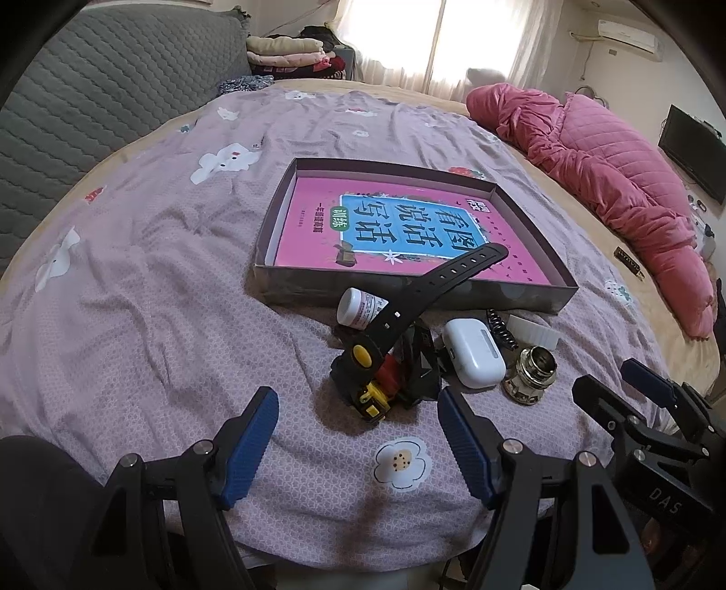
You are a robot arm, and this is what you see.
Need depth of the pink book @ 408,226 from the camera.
I'd say 28.6cm.
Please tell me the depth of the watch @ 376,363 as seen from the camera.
About 13.7cm from the camera.
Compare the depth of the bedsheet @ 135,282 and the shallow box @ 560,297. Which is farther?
The shallow box, I'd say.
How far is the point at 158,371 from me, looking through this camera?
Estimated at 15.8cm.
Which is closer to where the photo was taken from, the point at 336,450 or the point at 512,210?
The point at 336,450 is in front.
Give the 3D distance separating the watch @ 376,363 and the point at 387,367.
About 3.1cm.
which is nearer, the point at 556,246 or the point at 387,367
The closer one is the point at 387,367.
